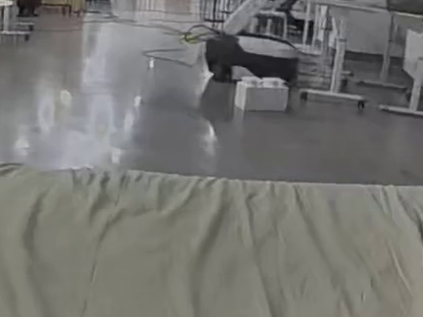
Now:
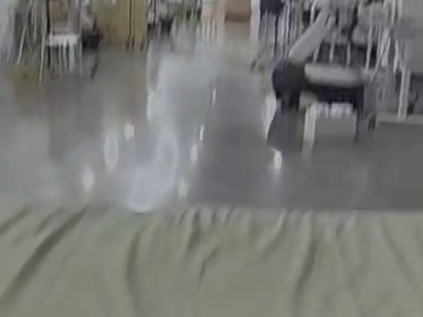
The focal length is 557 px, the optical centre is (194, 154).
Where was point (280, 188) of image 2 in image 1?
[212, 158]
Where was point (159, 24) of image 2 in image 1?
out of view
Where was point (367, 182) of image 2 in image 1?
[295, 156]
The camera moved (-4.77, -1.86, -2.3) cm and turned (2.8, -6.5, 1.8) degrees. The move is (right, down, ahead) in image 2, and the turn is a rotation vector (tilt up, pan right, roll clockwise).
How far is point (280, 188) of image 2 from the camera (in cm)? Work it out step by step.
Match in image 1: (212, 158)
Lens distortion: small
With the camera's turn undone = (212, 158) rotated by (-2.8, 6.5, -1.8) degrees = (276, 184)
Disparity in x = 276 − 280 = -4 px, too small to triangulate
Estimated depth ≈ 267.1 cm
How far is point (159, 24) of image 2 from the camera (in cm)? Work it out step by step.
Match in image 1: out of view, so can't triangulate
Estimated depth ≈ 673.7 cm
